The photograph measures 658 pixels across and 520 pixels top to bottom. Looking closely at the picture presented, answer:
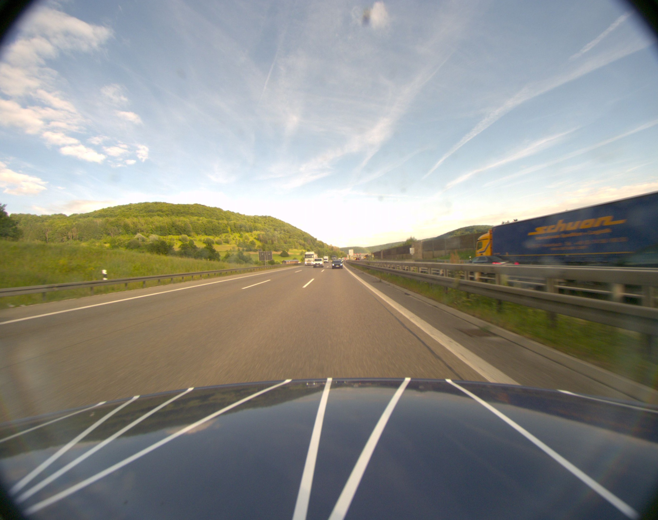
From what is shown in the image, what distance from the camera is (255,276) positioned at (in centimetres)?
2532

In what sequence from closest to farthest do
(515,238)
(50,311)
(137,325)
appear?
(137,325) → (50,311) → (515,238)

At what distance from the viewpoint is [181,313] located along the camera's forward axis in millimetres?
7617

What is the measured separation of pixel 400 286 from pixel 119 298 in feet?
45.1

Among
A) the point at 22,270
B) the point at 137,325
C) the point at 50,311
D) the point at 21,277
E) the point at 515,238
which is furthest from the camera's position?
the point at 515,238

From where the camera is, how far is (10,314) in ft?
26.9

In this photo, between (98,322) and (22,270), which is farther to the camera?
(22,270)

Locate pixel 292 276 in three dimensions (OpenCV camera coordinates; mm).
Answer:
(-3781, 1399, 22938)

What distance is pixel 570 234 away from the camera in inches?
560

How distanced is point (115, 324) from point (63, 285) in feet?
36.4

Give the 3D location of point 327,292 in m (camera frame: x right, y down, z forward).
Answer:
(-0.13, 1.51, 11.54)

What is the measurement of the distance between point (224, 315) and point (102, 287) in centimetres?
1027

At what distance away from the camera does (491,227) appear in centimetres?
4840

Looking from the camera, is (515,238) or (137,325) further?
(515,238)

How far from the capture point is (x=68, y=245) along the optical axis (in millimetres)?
21387

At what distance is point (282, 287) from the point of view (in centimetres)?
1451

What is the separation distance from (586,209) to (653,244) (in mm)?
3506

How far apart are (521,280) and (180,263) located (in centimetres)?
3007

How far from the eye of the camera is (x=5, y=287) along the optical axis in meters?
11.3

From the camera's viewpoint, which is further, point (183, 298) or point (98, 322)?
point (183, 298)

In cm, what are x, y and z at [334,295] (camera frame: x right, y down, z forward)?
(19, 152, 1051)

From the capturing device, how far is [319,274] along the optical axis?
25084mm

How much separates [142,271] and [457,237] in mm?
54645
